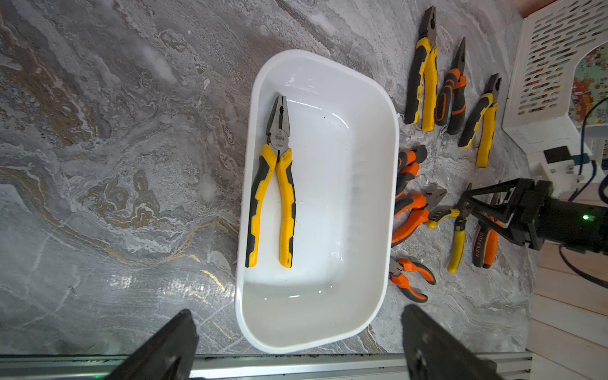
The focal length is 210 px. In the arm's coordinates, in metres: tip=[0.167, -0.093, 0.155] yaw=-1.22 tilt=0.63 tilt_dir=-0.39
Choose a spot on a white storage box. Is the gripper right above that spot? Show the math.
White storage box: at (302, 306)
Where the gripper would land: (238, 243)
Offset right in the image ≈ 0.066 m
Offset up in the image ≈ -0.070 m
Image right, in the arm's axes = (cos(yaw), sin(yaw)) = (cos(-1.22), sin(-1.22)) = (0.344, -0.939)
Image up, in the arm's axes = (-sin(yaw), cos(yaw)) = (0.939, 0.344)
Move = offset right * image right + offset up * image up = 0.066 * (0.344, -0.939) + (-0.070) * (0.939, 0.344) = (-0.043, -0.086) m
New position = tip + move = (0.167, -0.093) + (-0.043, -0.086) = (0.124, -0.179) m
Distance to move = sqrt((-0.043)^2 + (-0.086)^2) = 0.096 m
Lined up (within 0.02 m)? 0.096 >= 0.02, so no
